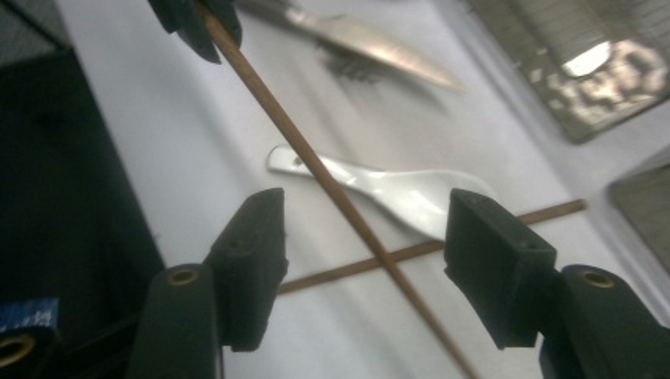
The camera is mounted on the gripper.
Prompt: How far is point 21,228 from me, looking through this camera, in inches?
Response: 7.8

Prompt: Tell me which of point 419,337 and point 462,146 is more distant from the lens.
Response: point 462,146

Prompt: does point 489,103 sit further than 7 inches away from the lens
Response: Yep.

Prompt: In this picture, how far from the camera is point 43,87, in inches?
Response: 10.4

